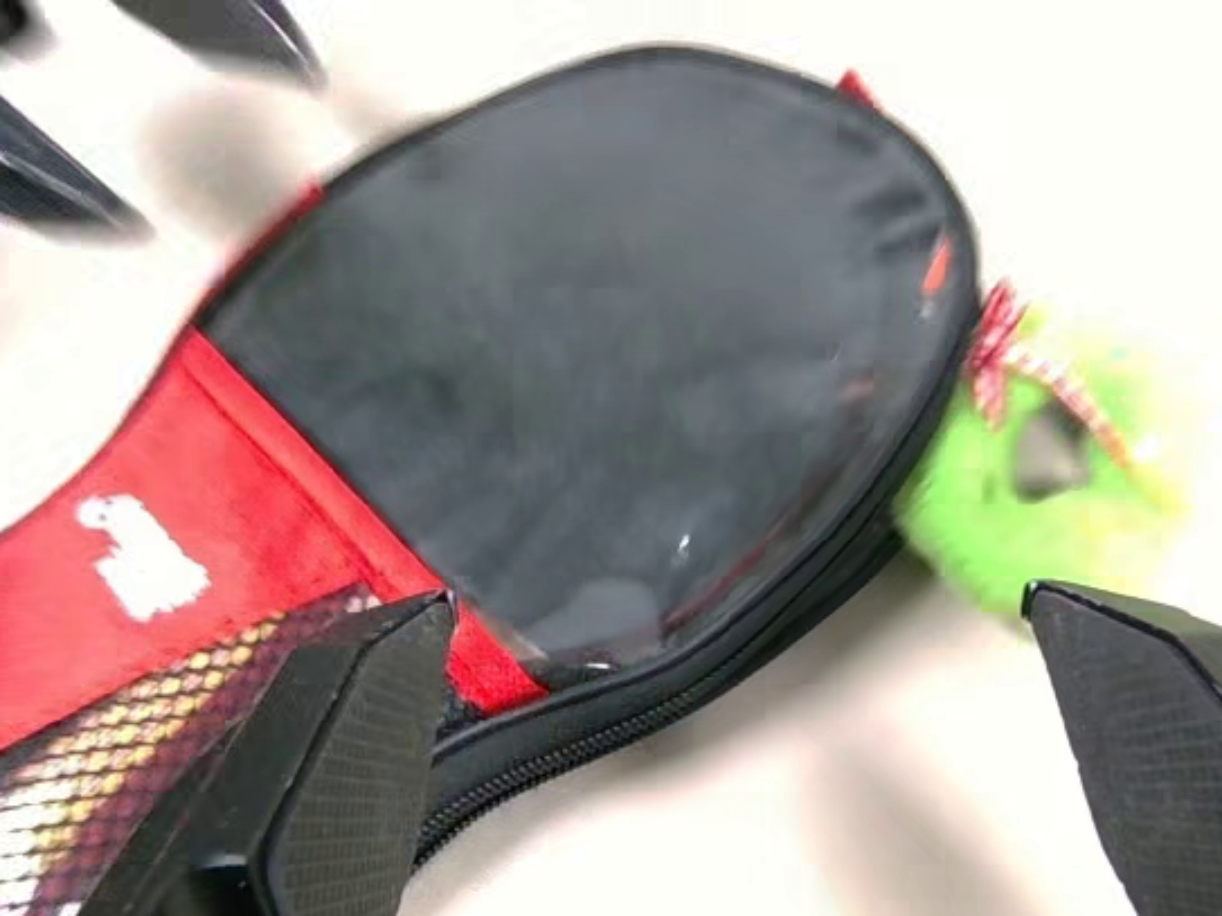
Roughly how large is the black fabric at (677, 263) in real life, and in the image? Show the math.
Physical size ≈ 14.6 cm
Edge pixels: (399, 531), (847, 100)
Size in the image = √((847 − 399)² + (531 − 100)²) = 622 px
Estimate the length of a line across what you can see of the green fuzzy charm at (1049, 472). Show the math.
Physical size ≈ 4.2 cm
Edge pixels: (944, 424), (1173, 530)
Size in the image = √((1173 − 944)² + (530 − 424)²) = 252 px
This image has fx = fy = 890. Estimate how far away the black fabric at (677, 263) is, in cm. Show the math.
Distance from the camera = focal length × physical size / size in the image = 890 × 14.6 / 622 = 20.9 cm
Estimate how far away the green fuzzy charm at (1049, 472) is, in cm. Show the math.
Distance from the camera = focal length × physical size / size in the image = 890 × 4.2 / 252 = 14.8 cm
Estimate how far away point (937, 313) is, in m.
0.176
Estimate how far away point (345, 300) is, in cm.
21.6
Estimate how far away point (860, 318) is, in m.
0.183
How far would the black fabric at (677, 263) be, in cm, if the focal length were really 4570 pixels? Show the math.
Distance from the camera = focal length × physical size / size in the image = 4570 × 14.6 / 622 = 107.3 cm
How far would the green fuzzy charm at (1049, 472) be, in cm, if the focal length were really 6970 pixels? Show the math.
Distance from the camera = focal length × physical size / size in the image = 6970 × 4.2 / 252 = 116.2 cm
